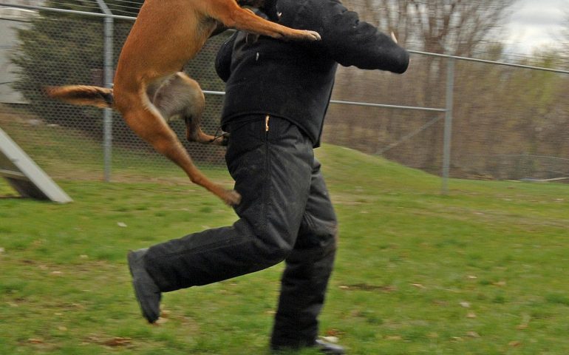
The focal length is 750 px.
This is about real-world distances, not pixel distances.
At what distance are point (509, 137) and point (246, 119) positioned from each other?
34.9 feet

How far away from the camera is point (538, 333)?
4.48 meters

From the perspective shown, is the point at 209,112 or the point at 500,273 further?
the point at 209,112

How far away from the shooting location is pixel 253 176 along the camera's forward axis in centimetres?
334

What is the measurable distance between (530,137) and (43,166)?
8.54m

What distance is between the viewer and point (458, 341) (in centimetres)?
429

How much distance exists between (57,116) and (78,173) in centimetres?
79

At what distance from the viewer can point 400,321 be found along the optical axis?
15.3ft

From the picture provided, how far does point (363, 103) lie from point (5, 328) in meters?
7.66

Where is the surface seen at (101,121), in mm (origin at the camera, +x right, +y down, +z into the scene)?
(-2354, -718, 9602)

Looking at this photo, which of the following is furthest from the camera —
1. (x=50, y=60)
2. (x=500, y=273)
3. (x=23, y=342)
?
(x=50, y=60)

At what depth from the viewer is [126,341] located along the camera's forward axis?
405 centimetres

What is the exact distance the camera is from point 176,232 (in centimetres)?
701

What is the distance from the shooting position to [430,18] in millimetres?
15773

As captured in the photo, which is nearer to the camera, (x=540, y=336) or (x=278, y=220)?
(x=278, y=220)

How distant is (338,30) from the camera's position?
318 cm

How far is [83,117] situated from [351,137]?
4002mm

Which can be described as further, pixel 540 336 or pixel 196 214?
pixel 196 214

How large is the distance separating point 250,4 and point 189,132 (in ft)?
2.54

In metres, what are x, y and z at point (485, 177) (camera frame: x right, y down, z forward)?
(3.53, 0.01, 13.06)

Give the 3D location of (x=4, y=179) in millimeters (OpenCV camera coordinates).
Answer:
(-3278, 22, 8742)

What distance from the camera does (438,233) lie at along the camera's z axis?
25.5 ft

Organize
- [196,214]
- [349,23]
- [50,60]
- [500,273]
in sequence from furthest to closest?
1. [50,60]
2. [196,214]
3. [500,273]
4. [349,23]
